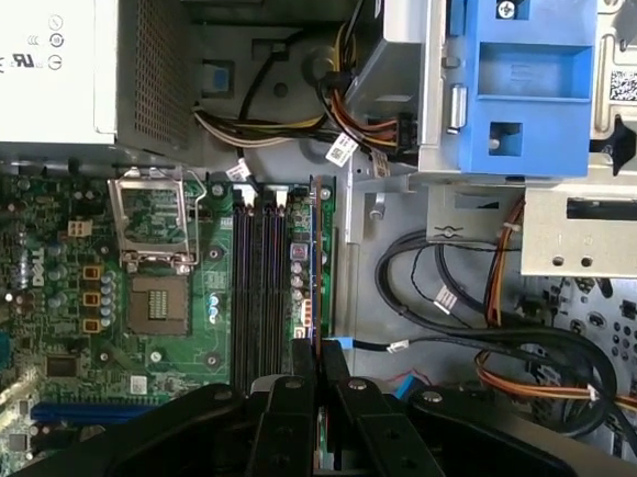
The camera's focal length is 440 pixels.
Input: The motherboard or the blue drive cage, farther from camera?
Output: The motherboard.
Input: With the gripper opened to 50 mm, will the processor socket fit between the fingers? Write 1 for yes and 0 for no.
Output: 1
Input: Report the depth value at the processor socket.
Output: 299 mm.
